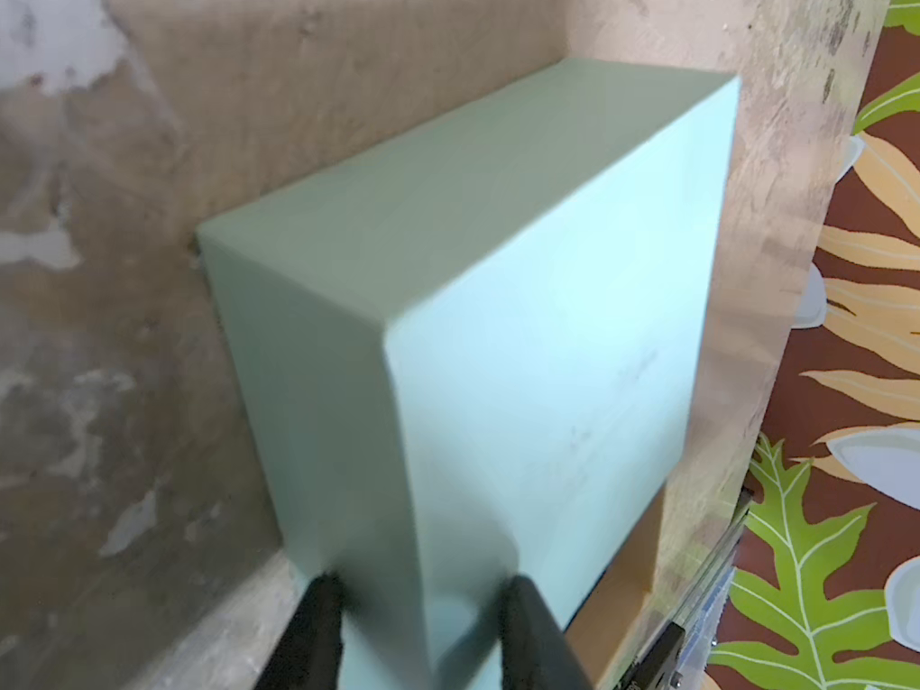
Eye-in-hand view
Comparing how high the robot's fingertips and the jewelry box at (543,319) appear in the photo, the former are lower.
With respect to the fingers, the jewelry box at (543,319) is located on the right.
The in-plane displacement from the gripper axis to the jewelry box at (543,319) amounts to 0.015 meters to the right and 0.048 meters up.
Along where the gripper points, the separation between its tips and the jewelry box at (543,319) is 0.005 meters.
